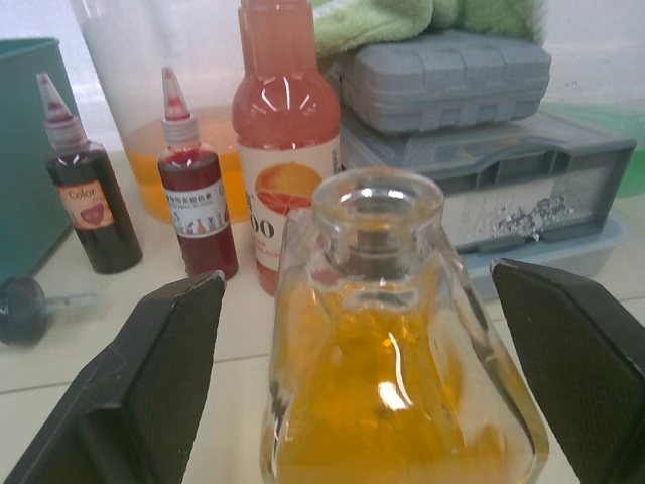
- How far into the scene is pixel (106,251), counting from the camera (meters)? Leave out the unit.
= 0.290
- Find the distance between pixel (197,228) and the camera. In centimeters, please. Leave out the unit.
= 25.9
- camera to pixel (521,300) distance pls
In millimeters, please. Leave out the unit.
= 85
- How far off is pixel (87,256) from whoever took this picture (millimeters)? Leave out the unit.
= 297
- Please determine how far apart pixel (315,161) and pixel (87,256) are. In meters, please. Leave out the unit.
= 0.196
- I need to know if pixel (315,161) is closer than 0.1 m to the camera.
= No.
